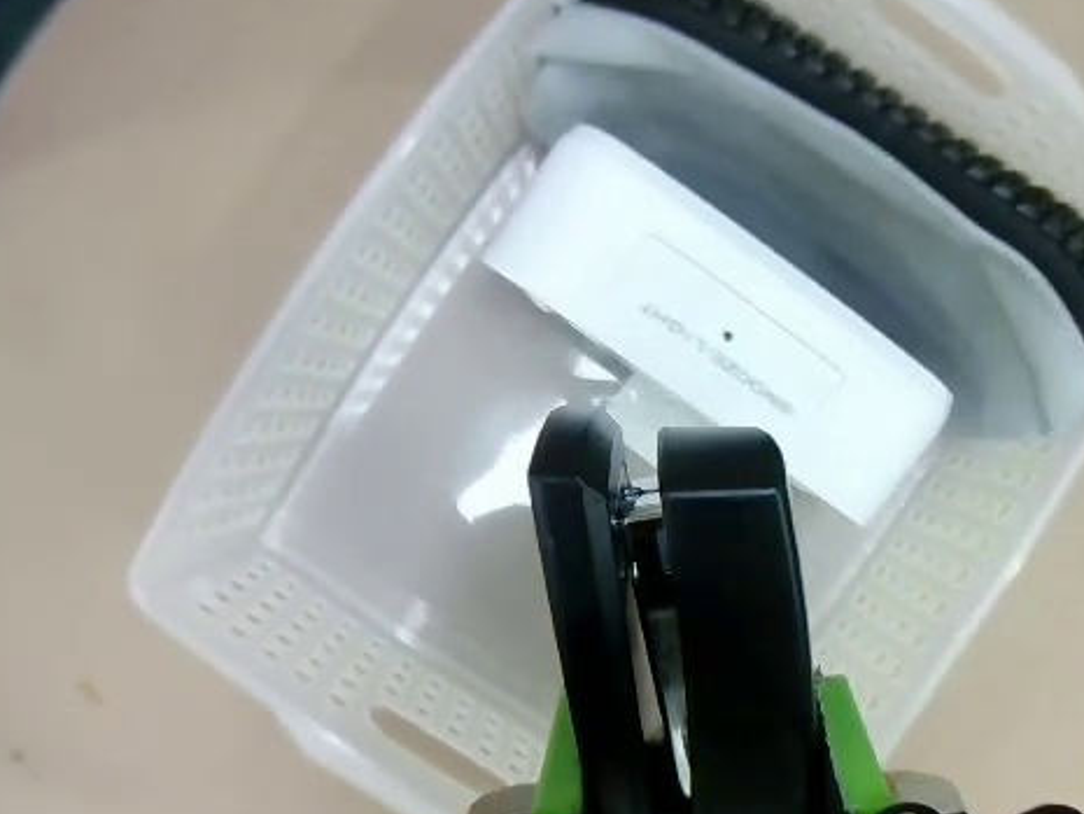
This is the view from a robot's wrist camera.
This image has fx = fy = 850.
How distant is the small white box at (719, 353) from the grey pouch at (961, 292)?
Answer: approx. 7.0 cm
What's the grasp width for the small white box?
Answer: approx. 4.7 cm
Let me know the depth of the small white box.
Answer: approx. 21.9 cm
Which object lies further away from the lens, the black stapler or the grey pouch?
Answer: the grey pouch
